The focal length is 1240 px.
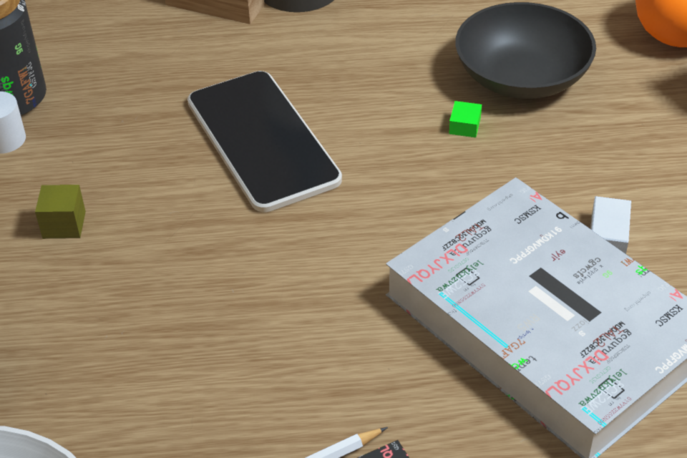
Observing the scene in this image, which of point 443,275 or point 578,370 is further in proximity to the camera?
point 443,275

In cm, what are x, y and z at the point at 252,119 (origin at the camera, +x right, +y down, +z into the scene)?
(-7.2, -8.6, 98.5)

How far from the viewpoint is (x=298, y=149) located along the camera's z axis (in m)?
0.959

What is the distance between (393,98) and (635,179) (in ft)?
0.678

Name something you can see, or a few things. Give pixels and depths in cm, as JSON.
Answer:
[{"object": "phone", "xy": [264, 141], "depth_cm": 96.6}, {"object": "bowl", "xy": [525, 49], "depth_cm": 104.7}]

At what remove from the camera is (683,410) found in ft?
2.592

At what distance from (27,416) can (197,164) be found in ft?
0.829

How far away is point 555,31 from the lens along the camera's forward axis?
104.1 cm

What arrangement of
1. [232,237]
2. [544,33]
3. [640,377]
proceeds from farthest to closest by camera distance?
[544,33] → [232,237] → [640,377]

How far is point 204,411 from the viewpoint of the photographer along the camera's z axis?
2.616 feet

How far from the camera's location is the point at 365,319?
84.9cm

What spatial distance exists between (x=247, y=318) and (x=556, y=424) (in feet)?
0.727

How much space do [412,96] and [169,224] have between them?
0.233 metres

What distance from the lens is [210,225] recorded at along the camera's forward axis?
0.915m

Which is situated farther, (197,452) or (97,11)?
(97,11)

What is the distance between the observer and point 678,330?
0.794 meters

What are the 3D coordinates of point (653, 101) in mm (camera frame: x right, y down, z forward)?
(250, -103, 1003)

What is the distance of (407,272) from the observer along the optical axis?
2.737 feet
